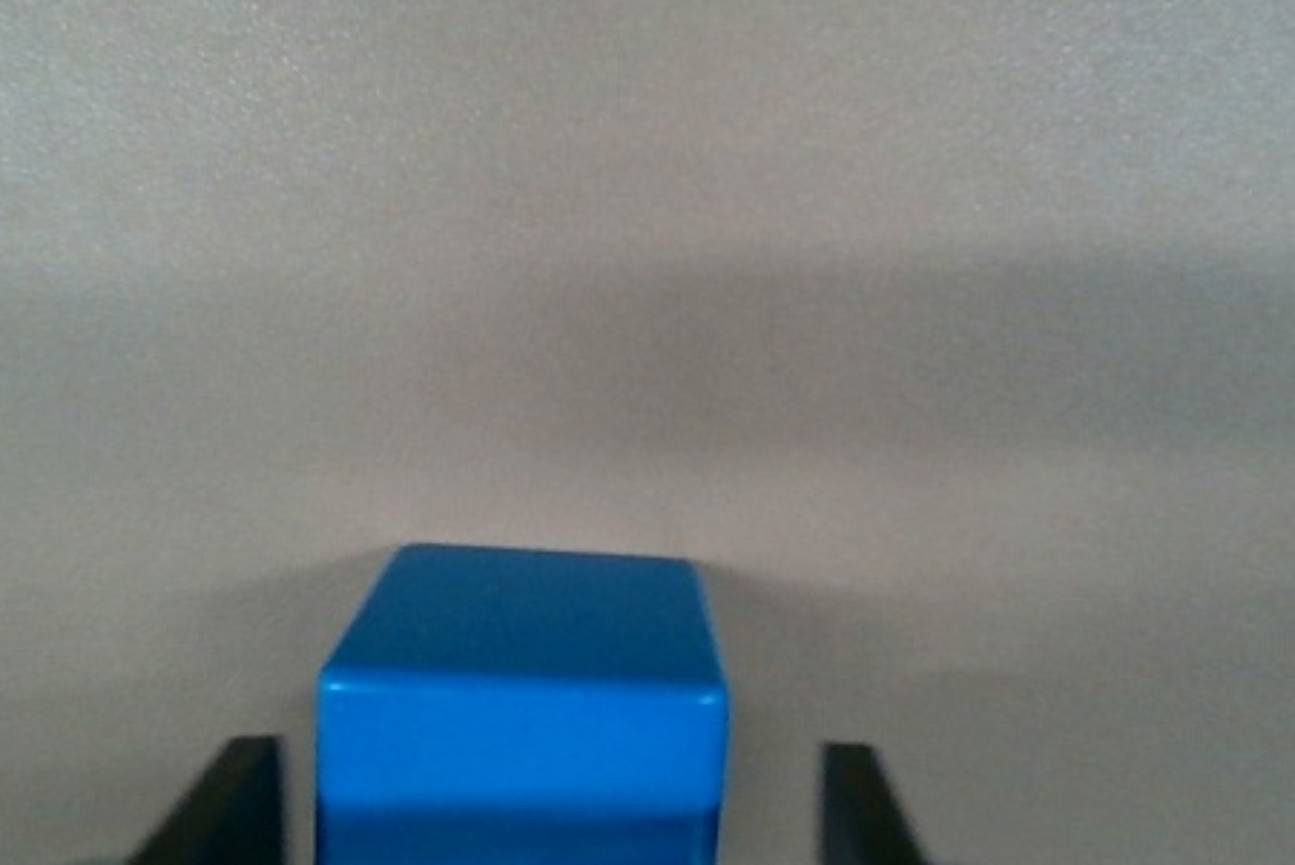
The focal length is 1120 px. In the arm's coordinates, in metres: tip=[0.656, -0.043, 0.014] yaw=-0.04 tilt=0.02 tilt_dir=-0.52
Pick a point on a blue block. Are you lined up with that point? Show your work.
Blue block: at (521, 826)
Where the gripper would land: (562, 788)
Error right in the image ≈ -0.003 m
Error up in the image ≈ 0.012 m, after correcting for the viewing angle (in raw pixels, the point is below the landing spot)
Image right, in the arm's axes = (cos(yaw), sin(yaw)) = (cos(-0.04), sin(-0.04)) = (0.999, -0.040)
Image up, in the arm's axes = (-sin(yaw), cos(yaw)) = (0.040, 0.999)
Move = error right · image right + error up · image up = -0.003 · (0.999, -0.040) + 0.012 · (0.040, 0.999) = (-0.003, 0.012) m
New position = tip + move = (0.656, -0.043) + (-0.003, 0.012) = (0.653, -0.031) m
Length of the move = √((-0.003)² + 0.012²) = 0.012 m
Lined up (within 0.02 m)? 0.012 < 0.02, so yes
